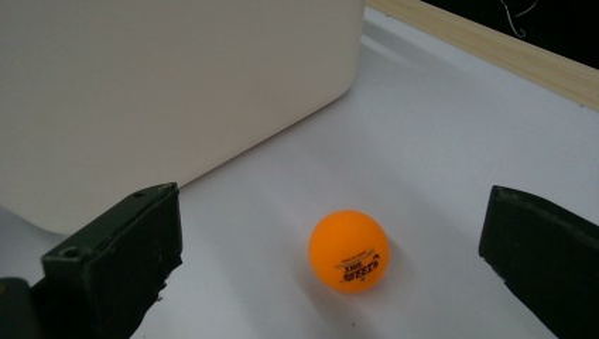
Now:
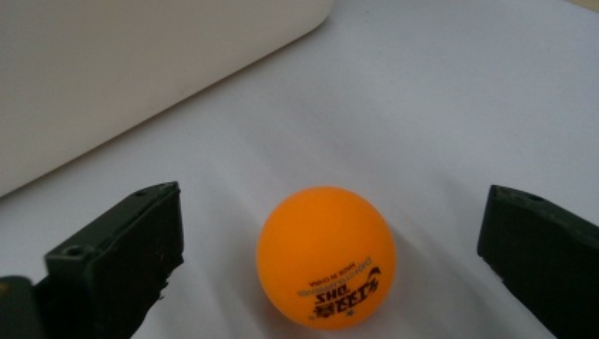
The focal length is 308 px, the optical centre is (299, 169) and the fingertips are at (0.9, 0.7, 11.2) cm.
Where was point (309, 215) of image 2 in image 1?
[340, 224]
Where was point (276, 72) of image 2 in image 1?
[311, 130]
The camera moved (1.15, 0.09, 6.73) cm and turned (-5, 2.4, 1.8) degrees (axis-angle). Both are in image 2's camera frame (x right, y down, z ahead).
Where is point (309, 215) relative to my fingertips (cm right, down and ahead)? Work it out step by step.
In image 1: (340, 224)
Lens distortion: small
Without the rotation = (340, 224) rotated by (5, -2.4, -1.8) degrees = (328, 195)
Parallax in y = 195 - 215 = -20 px
Pixels from centre = 195 - 169 = 26 px
Depth = (focal length × move down - pixels from centre × move ahead) / parallax = (308 × 0.09 - 26 × 6.73) / (-20) = (27.72 - 174.98) / (-20) = -147.26 / (-20) = 7.4 cm
Right of the camera = (x - centre x) × depth / focal length = (309 - 299) × 7.4 / 308 = 0.2 cm
Down from the camera = (y - centre y) × depth / focal length = (215 - 169) × 7.4 / 308 = 1.1 cm
From the fingertips = (right, down, depth) - fingertips = (0.2, 1.1, 7.4) - (0.9, 0.7, 11.2) = (-0.7, 0.4, -3.8) cm
Between the fingers? maybe
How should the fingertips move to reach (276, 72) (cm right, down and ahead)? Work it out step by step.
In image 1: (311, 130)
Lens distortion: small
Without the rotation = (311, 130) rotated by (5, -2.4, -1.8) degrees = (296, 102)
Parallax in y = 102 - 72 = 30 px
Pixels from centre = 102 - 169 = -67 px
Depth = (focal length × move down - pixels from centre × move ahead) / parallax = (308 × 0.09 - (-67) × 6.73) / 30 = (27.72 - (-450.91)) / 30 = 478.63 / 30 = 16.0 cm
Right of the camera = (x - centre x) × depth / focal length = (276 - 299) × 16.0 / 308 = -1.2 cm
Down from the camera = (y - centre y) × depth / focal length = (72 - 169) × 16.0 / 308 = -5.0 cm
From the fingertips = (right, down, depth) - fingertips = (-1.2, -5.0, 16.0) - (0.9, 0.7, 11.2) = (-2.1, -5.7, 4.8) cm
Between the fingers? no
